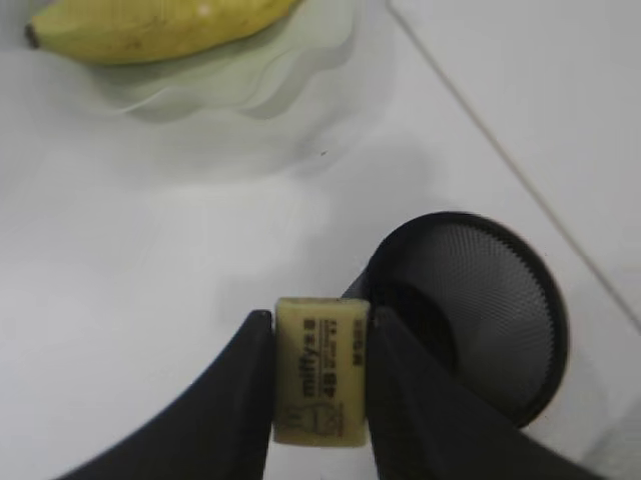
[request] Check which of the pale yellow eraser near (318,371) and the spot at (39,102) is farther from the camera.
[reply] the spot at (39,102)
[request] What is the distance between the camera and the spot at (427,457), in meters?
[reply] 0.063 m
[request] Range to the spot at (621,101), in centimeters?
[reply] 38.7 cm
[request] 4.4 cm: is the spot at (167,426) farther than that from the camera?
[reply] yep
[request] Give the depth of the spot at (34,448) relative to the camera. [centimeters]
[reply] 23.3 cm
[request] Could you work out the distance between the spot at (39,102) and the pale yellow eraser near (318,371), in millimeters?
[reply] 281 mm
